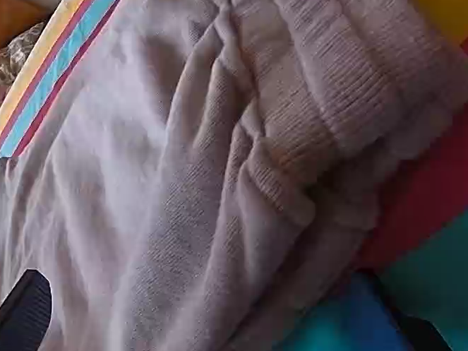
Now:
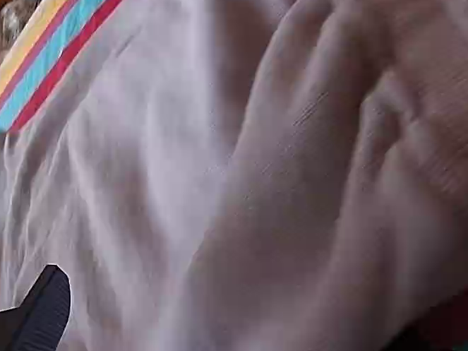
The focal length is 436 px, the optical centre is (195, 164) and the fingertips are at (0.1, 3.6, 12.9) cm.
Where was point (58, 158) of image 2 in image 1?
[45, 177]
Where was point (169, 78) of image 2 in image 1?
[118, 106]
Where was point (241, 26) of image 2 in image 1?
[162, 64]
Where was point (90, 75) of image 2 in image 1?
[67, 106]
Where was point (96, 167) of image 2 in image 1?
[70, 182]
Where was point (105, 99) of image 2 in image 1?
[77, 126]
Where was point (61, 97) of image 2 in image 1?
[48, 126]
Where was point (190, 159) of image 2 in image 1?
[132, 171]
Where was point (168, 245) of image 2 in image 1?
[119, 239]
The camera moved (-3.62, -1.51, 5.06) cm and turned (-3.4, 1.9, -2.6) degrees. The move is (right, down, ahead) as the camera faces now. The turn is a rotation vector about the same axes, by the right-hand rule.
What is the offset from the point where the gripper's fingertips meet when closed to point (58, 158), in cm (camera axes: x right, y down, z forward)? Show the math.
Same point in image 1: (45, 177)
Lens distortion: too large to triangulate
Depth by eye ~ 24.4 cm
Right of the camera ~ -8.0 cm
Down from the camera ~ -0.4 cm
Offset = (right, down, depth) - fingertips = (-8.0, -0.4, 24.4) - (0.1, 3.6, 12.9) = (-8.1, -4.0, 11.5) cm
Would the fingertips close on that exact spot? no
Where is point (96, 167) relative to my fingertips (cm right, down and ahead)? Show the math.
Same point in image 1: (70, 182)
Lens distortion: small
Without the rotation = (70, 182) rotated by (3.4, -1.9, 2.6) degrees = (54, 150)
Parallax in x = 54 - 96 = -42 px
Pixels from centre = 54 - 195 = -141 px
Depth = (focal length * move right - pixels from centre * move ahead) / parallax = (436 * (-3.62) - (-141) * 5.06) / (-42) = (-1578.32 - (-713.46)) / (-42) = -864.86 / (-42) = 20.6 cm
Right of the camera = (x - centre x) * depth / focal length = (96 - 195) * 20.6 / 436 = -4.7 cm
Down from the camera = (y - centre y) * depth / focal length = (167 - 164) * 20.6 / 436 = 0.1 cm
Offset = (right, down, depth) - fingertips = (-4.7, 0.1, 20.6) - (0.1, 3.6, 12.9) = (-4.8, -3.5, 7.7) cm
Would the fingertips close on that exact spot? no
